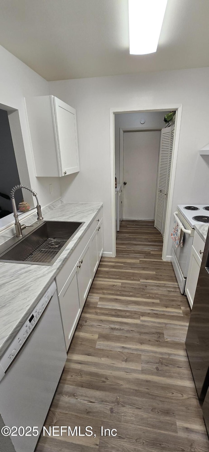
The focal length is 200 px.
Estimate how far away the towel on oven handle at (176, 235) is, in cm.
231.4
